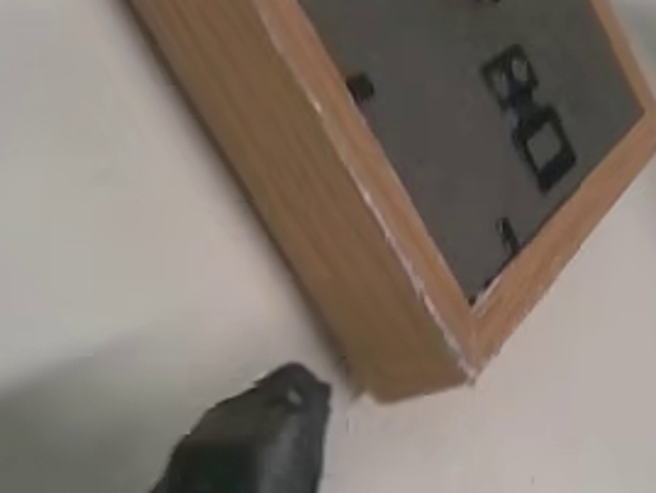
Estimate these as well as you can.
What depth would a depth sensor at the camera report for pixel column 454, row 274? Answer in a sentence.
Looking through the camera, pixel column 454, row 274 is about 15.8 cm away.
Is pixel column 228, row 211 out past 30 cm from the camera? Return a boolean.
False
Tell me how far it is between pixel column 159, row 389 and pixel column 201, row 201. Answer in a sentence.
A string stretched from pixel column 159, row 389 to pixel column 201, row 201 would measure 3.3 cm.
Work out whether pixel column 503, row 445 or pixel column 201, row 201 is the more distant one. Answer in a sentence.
Of pixel column 503, row 445 and pixel column 201, row 201, the more distant from the viewpoint is pixel column 503, row 445.
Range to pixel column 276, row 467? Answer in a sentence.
From the lens, pixel column 276, row 467 is about 8.2 cm away.
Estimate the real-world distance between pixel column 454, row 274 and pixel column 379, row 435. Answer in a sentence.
A string stretched from pixel column 454, row 274 to pixel column 379, row 435 would measure 3.5 cm.
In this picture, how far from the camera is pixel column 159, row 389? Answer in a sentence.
The range from the camera to pixel column 159, row 389 is 14.1 cm.
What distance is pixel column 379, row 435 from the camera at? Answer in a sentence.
The depth of pixel column 379, row 435 is 17.2 cm.
